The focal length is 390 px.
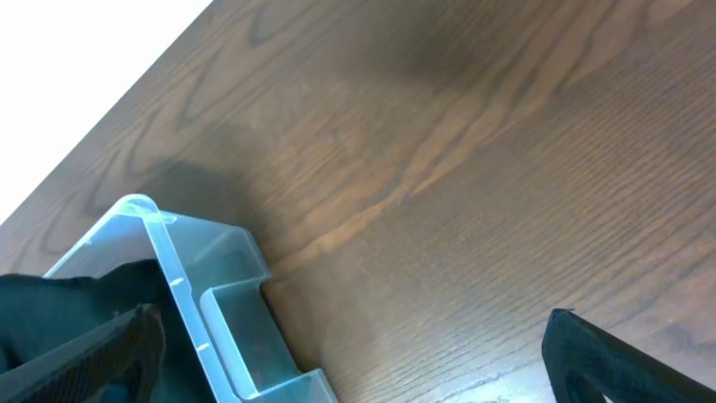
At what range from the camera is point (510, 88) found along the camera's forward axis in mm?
320

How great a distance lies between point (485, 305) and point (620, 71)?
0.680 ft

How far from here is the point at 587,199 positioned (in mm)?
292

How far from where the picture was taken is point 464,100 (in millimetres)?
334

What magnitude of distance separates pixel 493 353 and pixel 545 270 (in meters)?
0.078

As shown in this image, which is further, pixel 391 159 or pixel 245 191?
pixel 245 191

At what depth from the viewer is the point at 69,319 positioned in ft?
0.929

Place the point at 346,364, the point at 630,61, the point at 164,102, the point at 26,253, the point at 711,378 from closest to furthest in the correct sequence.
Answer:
the point at 711,378 < the point at 630,61 < the point at 346,364 < the point at 164,102 < the point at 26,253

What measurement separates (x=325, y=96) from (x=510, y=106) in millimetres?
176

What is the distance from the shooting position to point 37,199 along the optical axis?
0.568 metres

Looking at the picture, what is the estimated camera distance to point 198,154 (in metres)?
0.448

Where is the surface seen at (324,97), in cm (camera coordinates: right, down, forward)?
(-3.4, -10.5, 38.9)

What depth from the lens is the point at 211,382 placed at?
24.9 centimetres

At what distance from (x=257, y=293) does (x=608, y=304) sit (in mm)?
301

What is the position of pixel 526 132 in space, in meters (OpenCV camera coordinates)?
(0.137, -0.056, 0.312)

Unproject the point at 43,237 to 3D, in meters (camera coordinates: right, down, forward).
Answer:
(-0.461, 0.053, 0.553)

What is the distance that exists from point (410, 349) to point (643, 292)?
180 millimetres

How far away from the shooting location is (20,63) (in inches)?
16.25

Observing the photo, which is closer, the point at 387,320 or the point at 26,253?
the point at 387,320

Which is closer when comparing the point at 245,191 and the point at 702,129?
the point at 702,129

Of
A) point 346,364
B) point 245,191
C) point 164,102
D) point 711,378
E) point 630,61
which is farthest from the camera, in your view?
point 164,102

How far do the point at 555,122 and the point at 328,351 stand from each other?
281mm

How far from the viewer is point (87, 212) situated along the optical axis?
20.45 inches
